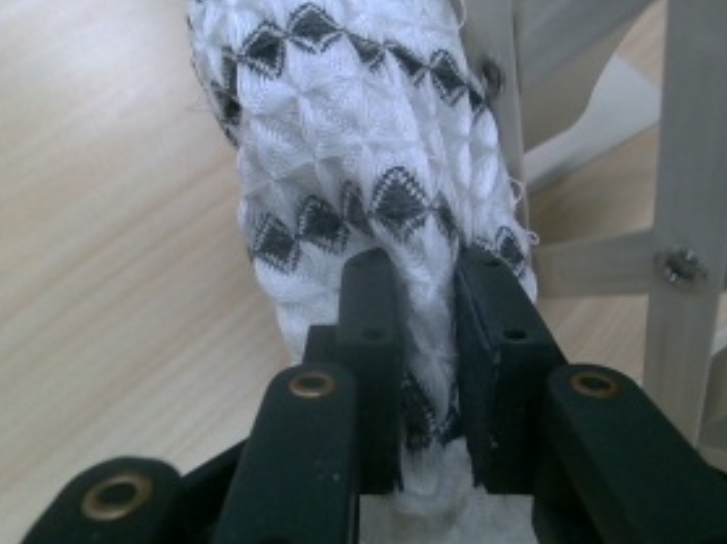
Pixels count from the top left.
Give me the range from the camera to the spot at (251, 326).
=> 19.6 cm
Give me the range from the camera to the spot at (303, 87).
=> 9.8 cm
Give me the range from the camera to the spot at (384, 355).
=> 7.9 cm
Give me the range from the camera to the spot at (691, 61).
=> 8.3 cm
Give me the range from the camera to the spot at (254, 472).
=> 5.8 cm
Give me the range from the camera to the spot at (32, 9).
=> 27.2 cm
